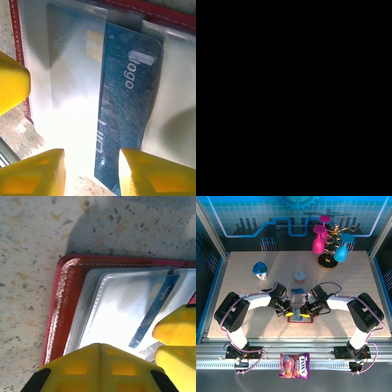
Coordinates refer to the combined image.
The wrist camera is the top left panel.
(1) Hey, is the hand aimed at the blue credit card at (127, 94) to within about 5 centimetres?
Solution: Yes
